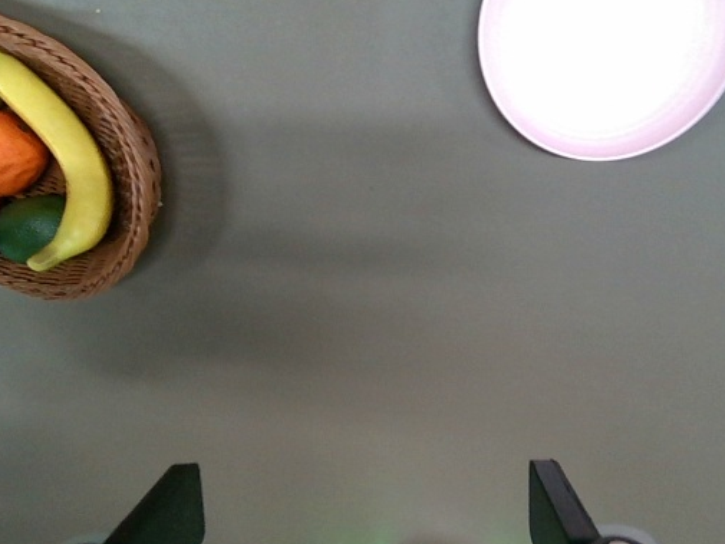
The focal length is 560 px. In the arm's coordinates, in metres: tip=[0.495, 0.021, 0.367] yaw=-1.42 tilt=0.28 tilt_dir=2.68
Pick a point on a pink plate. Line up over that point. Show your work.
Pink plate: pixel (615, 23)
Spot straight below the gripper: (451, 200)
Offset right in the image ≈ 0.124 m
Offset up in the image ≈ 0.146 m
Image right, in the arm's axes = (cos(yaw), sin(yaw)) = (cos(-1.42), sin(-1.42)) = (0.150, -0.989)
Image up, in the arm's axes = (-sin(yaw), cos(yaw)) = (0.989, 0.150)
Move = offset right × image right + offset up × image up = 0.124 × (0.150, -0.989) + 0.146 × (0.989, 0.150) = (0.163, -0.101) m
Goal = tip + move = (0.495, 0.021) + (0.163, -0.101) = (0.658, -0.080) m
Length of the move = √(0.163² + (-0.101)²) = 0.192 m
Already lined up (within 0.02 m)? 0.192 ≥ 0.02, so no
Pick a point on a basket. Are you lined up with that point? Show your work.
Basket: pixel (122, 137)
Spot straight below the gripper: (451, 200)
Offset right in the image ≈ -0.263 m
Offset up in the image ≈ 0.064 m
Image right, in the arm's axes = (cos(yaw), sin(yaw)) = (cos(-1.42), sin(-1.42)) = (0.150, -0.989)
Image up, in the arm's axes = (-sin(yaw), cos(yaw)) = (0.989, 0.150)
Move = offset right × image right + offset up × image up = -0.263 × (0.150, -0.989) + 0.064 × (0.989, 0.150) = (0.024, 0.270) m
Goal = tip + move = (0.495, 0.021) + (0.024, 0.270) = (0.519, 0.291) m
Length of the move = √(0.024² + 0.270²) = 0.271 m
Lined up (within 0.02 m)? 0.271 ≥ 0.02, so no
